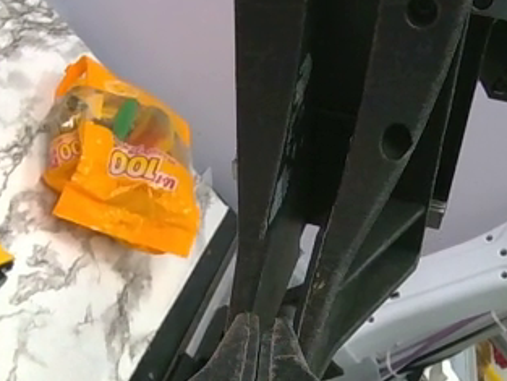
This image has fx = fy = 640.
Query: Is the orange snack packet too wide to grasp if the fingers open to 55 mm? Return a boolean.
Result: true
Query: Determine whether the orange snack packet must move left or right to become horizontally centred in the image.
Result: right
